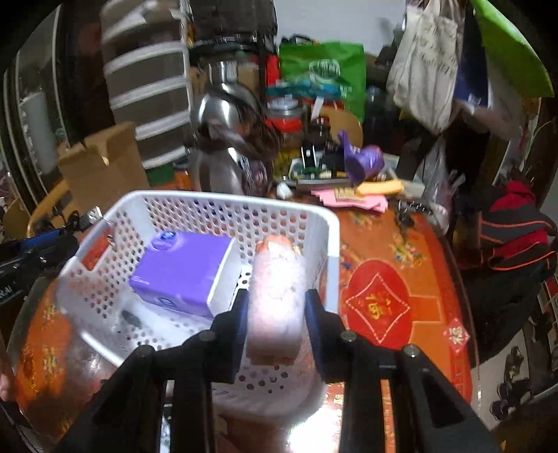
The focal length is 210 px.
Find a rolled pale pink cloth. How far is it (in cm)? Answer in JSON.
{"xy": [277, 296], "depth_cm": 10.8}
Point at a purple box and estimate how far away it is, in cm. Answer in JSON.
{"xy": [181, 268], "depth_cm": 22.3}
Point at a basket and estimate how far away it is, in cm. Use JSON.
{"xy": [227, 200], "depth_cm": 24.9}
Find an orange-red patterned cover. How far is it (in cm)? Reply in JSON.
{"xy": [380, 303], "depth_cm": 27.6}
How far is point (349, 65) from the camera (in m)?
0.622
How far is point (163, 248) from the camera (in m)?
0.244
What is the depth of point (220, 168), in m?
0.314
